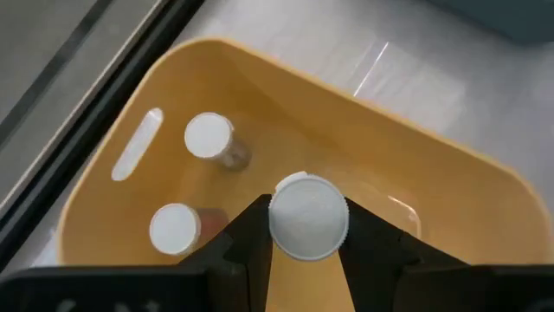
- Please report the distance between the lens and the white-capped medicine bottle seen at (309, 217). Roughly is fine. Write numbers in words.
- eighty-nine millimetres
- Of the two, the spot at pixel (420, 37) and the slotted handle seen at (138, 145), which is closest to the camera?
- the slotted handle seen at (138, 145)
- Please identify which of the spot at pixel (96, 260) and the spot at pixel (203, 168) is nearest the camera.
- the spot at pixel (96, 260)
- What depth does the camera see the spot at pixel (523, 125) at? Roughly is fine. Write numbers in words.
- one hundred ninety-nine millimetres
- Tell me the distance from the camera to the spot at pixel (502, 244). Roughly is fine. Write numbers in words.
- one hundred thirty-four millimetres
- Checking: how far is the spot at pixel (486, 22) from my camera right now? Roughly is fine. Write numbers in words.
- two hundred two millimetres
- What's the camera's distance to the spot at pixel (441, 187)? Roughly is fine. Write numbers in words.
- one hundred fifty-eight millimetres
